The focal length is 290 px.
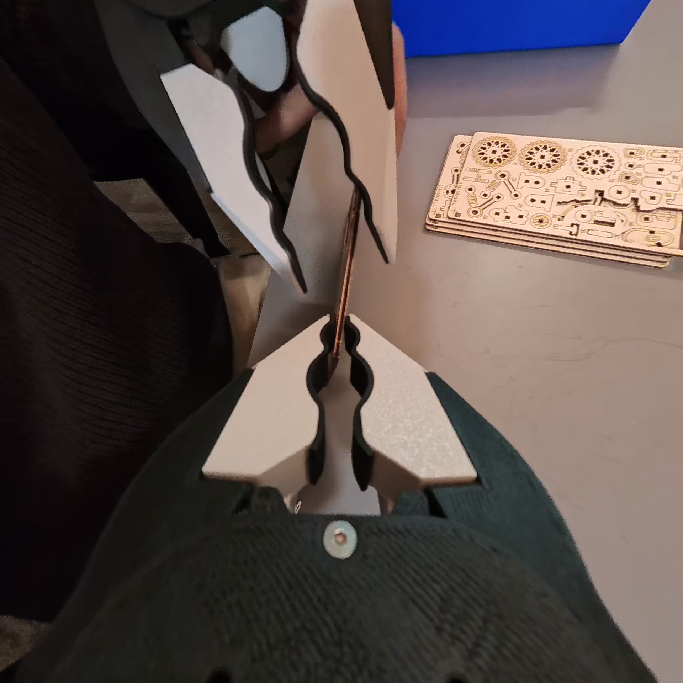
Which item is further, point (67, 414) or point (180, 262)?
point (180, 262)

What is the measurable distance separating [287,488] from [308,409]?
2.0cm

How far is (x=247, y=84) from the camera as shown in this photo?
0.463 ft

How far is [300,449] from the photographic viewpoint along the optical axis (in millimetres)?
69

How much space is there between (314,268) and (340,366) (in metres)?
0.092

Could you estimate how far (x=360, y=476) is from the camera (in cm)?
7.9

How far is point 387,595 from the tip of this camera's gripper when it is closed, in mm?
121

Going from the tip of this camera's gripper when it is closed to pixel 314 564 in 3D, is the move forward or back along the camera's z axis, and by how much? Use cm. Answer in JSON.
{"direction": "back", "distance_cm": 10.6}

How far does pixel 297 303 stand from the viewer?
245 mm

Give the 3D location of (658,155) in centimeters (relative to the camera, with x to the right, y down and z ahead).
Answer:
(23.3, -13.7, 21.1)

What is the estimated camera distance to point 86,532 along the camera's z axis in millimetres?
221

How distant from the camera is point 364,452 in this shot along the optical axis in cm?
7.1

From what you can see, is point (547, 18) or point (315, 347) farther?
point (547, 18)

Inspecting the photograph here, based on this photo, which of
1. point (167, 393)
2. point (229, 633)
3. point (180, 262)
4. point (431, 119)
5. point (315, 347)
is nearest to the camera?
point (229, 633)

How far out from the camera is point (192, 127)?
0.114 m

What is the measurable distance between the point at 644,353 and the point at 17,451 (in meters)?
0.408

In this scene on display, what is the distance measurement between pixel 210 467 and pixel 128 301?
225 millimetres

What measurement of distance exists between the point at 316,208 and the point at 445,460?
0.260 metres

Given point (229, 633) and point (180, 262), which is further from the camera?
point (180, 262)

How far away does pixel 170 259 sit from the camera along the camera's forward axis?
318 millimetres

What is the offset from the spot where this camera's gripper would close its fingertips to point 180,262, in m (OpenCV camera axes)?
(-0.188, -0.078, 0.183)

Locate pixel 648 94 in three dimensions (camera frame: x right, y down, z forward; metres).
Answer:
(0.257, -0.207, 0.240)

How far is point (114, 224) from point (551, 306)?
0.352m

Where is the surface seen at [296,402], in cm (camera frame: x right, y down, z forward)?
(-1.3, 1.8, 8.3)

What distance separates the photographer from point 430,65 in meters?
0.299

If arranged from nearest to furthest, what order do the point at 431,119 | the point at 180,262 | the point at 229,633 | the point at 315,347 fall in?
the point at 229,633 < the point at 315,347 < the point at 431,119 < the point at 180,262

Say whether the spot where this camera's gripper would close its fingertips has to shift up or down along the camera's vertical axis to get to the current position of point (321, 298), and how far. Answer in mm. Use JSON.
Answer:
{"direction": "up", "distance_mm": 22}
